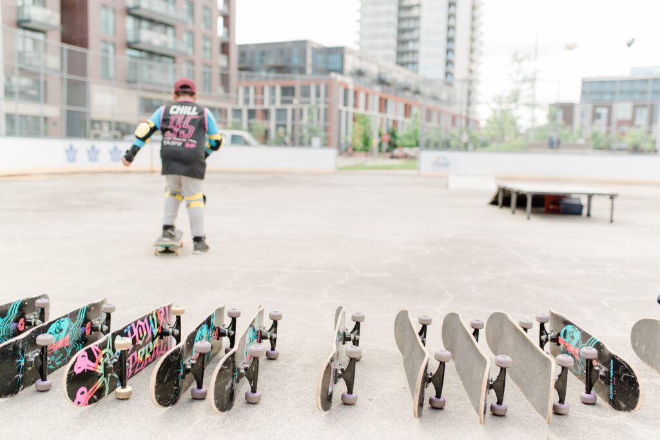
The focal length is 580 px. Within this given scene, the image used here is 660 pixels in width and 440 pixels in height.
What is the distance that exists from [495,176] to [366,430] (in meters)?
25.6

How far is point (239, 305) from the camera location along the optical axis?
14.3ft

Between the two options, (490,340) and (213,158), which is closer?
(490,340)

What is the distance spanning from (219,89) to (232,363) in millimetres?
25813

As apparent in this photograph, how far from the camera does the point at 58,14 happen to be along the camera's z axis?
4034 cm

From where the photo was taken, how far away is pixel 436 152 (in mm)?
27594

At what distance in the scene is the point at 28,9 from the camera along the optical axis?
38812 millimetres

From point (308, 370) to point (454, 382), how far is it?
78 cm

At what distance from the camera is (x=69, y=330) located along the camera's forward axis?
10.0 feet

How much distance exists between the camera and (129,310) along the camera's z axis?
13.6 feet

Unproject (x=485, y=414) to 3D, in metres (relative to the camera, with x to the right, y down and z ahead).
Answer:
(0.72, 0.90, 2.68)

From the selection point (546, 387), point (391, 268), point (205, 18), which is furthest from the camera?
point (205, 18)

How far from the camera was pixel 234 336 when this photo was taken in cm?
327

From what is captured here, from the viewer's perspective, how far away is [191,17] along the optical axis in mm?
51750

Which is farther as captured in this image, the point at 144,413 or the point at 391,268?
the point at 391,268

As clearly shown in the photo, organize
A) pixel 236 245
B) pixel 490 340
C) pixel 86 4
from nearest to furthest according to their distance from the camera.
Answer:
pixel 490 340
pixel 236 245
pixel 86 4

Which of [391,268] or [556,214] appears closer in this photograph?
[391,268]

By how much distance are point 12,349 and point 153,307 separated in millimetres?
1558

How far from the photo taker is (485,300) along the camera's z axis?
4.74 m

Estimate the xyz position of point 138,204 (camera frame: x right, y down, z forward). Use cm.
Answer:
(-385, -31, 1165)

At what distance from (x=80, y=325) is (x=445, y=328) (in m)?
2.07

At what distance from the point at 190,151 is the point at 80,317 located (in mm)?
3236

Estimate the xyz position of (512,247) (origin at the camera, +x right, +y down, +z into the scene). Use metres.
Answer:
(2.35, 0.36, 7.44)
